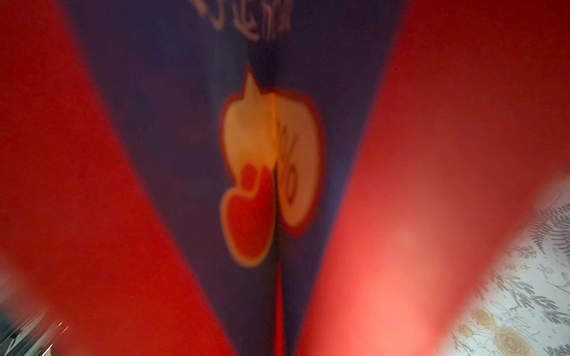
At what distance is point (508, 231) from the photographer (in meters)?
0.04

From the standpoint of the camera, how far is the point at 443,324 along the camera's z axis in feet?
0.18

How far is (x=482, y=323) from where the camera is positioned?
0.35 m

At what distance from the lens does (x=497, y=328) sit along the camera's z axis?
335 millimetres

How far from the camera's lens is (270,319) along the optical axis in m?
0.08

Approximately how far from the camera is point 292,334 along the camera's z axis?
6.4 centimetres

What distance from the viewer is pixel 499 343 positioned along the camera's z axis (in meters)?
0.33

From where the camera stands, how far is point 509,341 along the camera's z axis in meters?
0.32
